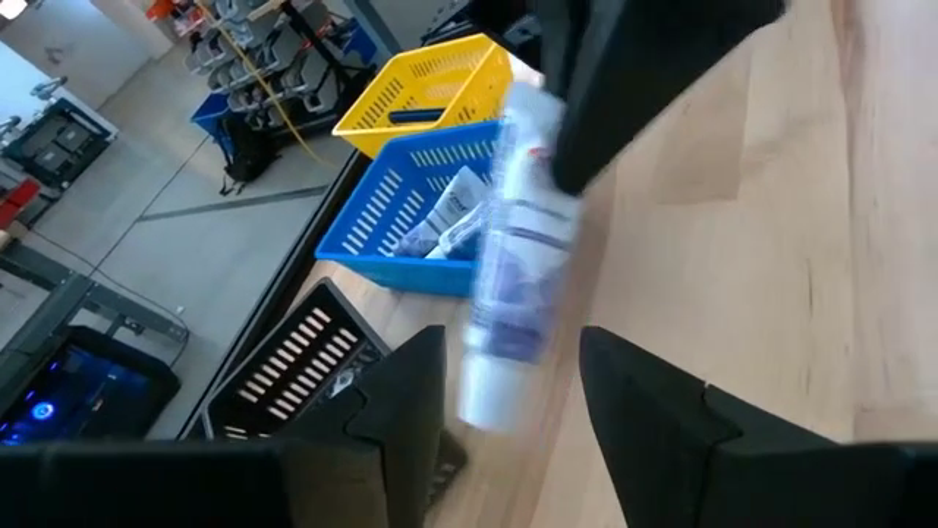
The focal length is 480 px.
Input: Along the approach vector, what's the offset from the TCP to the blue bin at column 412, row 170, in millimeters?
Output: about 275 millimeters
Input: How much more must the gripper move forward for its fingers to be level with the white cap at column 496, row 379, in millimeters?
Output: about 23 millimeters
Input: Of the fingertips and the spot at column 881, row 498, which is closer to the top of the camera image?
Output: the fingertips
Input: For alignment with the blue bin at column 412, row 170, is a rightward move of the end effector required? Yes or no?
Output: no
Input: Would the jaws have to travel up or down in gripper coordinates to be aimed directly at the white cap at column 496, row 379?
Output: down
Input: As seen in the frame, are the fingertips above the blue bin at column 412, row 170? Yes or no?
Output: no
